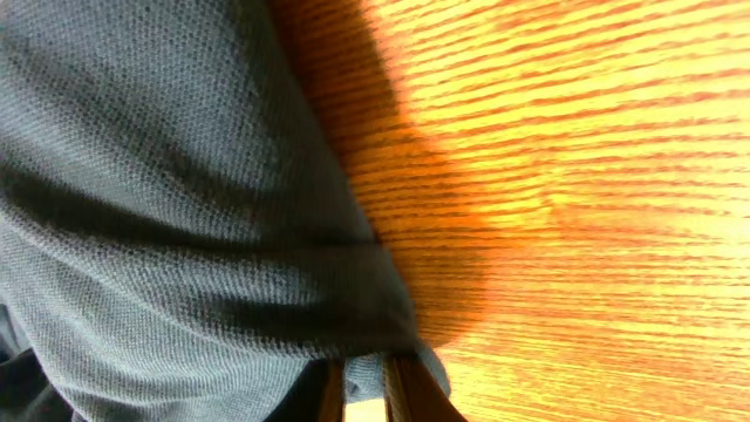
Is the ribbed cloth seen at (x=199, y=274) inside 20 millimetres of the manipulator's finger tips? Answer: No.
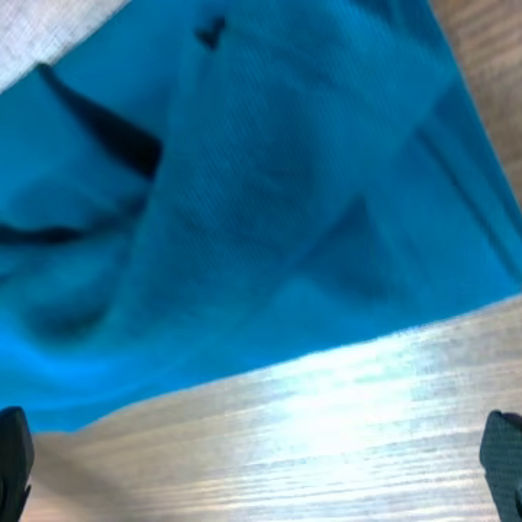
Is the blue fabric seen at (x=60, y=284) inside 90 millimetres of the manipulator's finger tips? Answer: No.
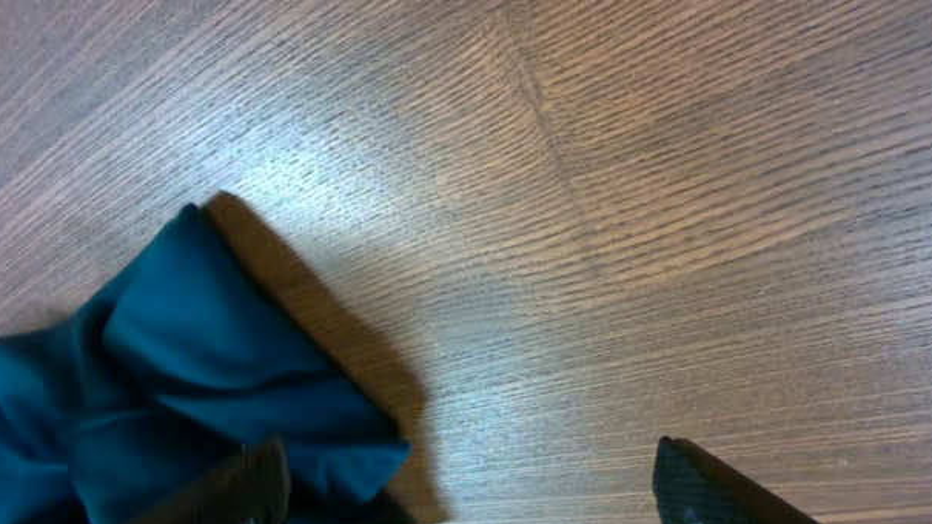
Is the blue fabric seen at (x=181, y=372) inside 400 millimetres of the manipulator's finger tips? Answer: Yes.
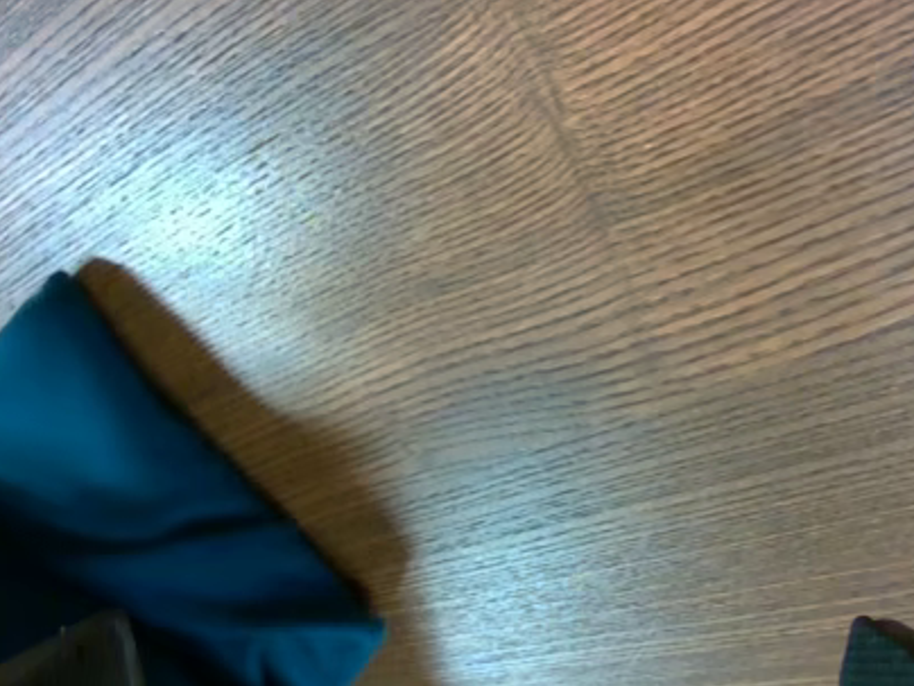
Is the blue fabric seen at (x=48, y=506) inside 80 millimetres of the manipulator's finger tips? Answer: No.
